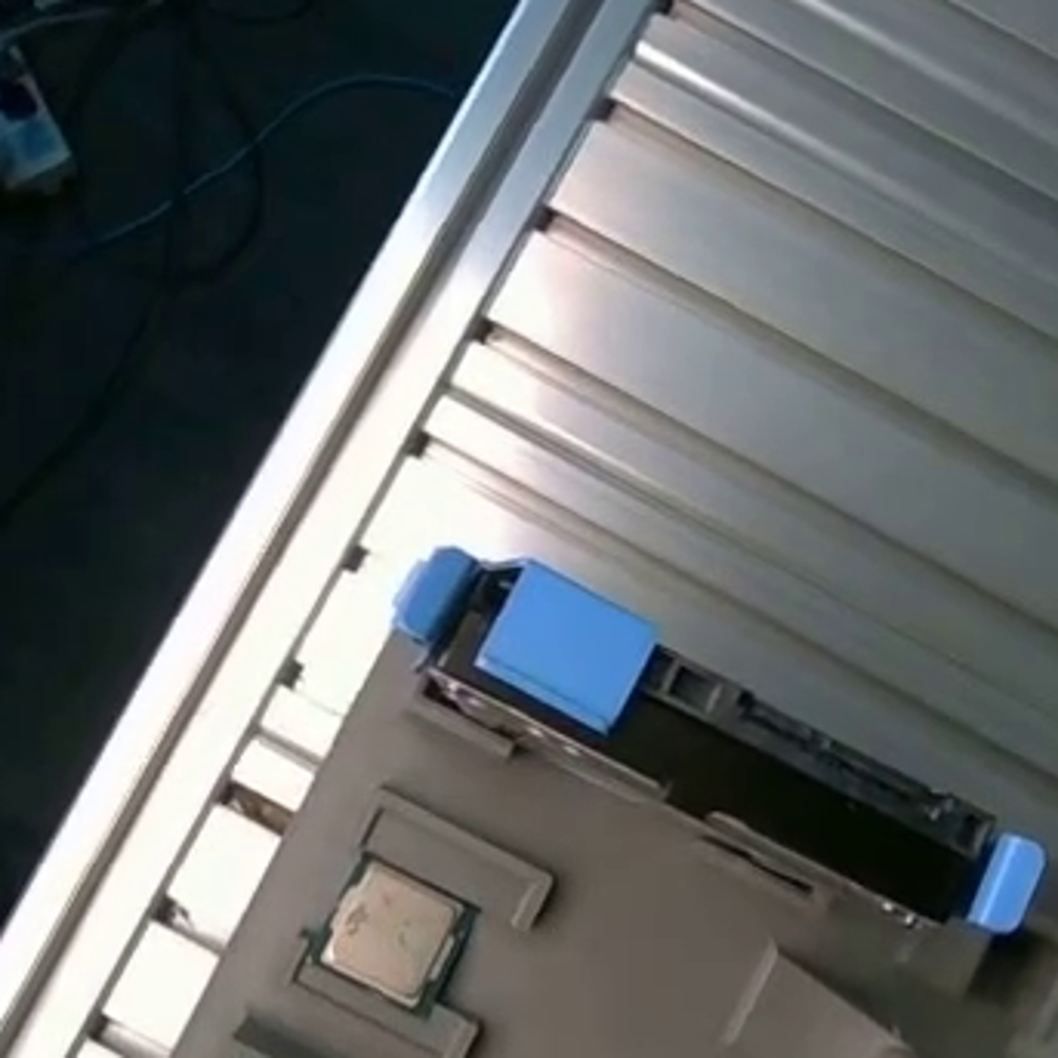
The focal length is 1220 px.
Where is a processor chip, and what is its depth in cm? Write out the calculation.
Pixel: (396, 929)
Edges: (336, 907), (447, 962)
Size in the image = sqrt((447 - 336)**2 + (962 - 907)**2) = 124 px
Actual size ~ 3.5 cm
Depth = focal length * actual size / size in the image = 1220 * 3.5 / 124 = 34.4 cm
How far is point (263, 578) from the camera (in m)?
0.371
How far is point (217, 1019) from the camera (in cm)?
35.4
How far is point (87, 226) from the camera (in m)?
1.195
